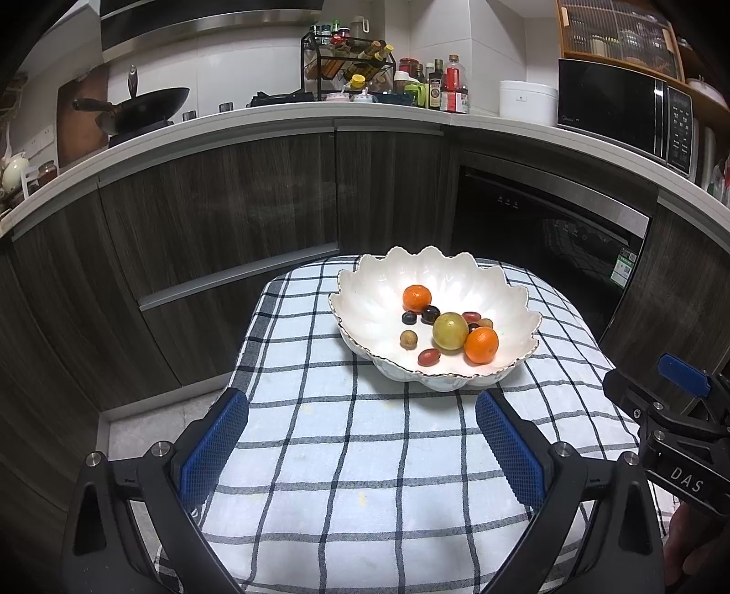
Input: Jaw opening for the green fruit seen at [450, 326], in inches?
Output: 1.8
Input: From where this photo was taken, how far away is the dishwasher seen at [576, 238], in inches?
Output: 19.6
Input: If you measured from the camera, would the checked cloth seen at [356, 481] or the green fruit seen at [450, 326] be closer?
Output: checked cloth
